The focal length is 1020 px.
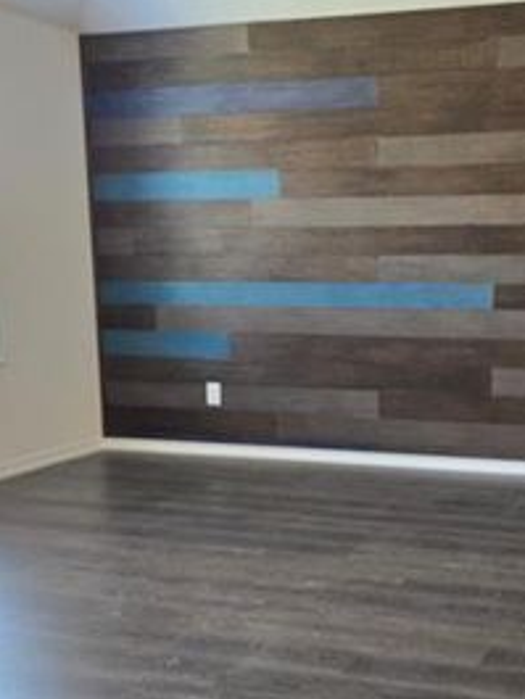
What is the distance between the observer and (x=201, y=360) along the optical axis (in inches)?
241

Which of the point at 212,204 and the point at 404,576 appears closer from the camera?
the point at 404,576

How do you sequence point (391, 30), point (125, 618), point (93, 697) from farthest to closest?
point (391, 30) → point (125, 618) → point (93, 697)

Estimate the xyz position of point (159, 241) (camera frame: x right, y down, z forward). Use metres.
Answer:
(-0.58, -0.61, 6.17)

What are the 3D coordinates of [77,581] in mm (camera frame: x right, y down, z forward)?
(-674, 854, 3774)

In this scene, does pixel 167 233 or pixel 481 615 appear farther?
pixel 167 233

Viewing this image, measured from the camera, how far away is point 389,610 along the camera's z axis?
3340 mm

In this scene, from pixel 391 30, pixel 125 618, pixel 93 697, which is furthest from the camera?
pixel 391 30

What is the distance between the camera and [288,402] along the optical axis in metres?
5.89

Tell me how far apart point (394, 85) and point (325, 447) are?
1970mm

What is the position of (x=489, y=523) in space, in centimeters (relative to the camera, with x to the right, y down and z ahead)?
(99, 76, 436)

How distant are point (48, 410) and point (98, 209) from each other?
1231 mm

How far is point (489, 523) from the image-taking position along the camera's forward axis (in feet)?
14.3

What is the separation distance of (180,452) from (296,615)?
292cm

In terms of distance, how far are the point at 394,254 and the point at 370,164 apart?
484 mm

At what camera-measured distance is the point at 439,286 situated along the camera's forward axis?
17.9 feet

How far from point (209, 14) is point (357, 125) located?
1.02 metres

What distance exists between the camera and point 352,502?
15.8ft

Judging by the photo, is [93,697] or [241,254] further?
[241,254]

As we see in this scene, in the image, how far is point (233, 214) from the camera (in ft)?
19.5

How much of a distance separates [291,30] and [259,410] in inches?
80.9

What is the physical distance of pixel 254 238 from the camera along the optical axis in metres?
5.90

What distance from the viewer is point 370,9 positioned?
548 centimetres
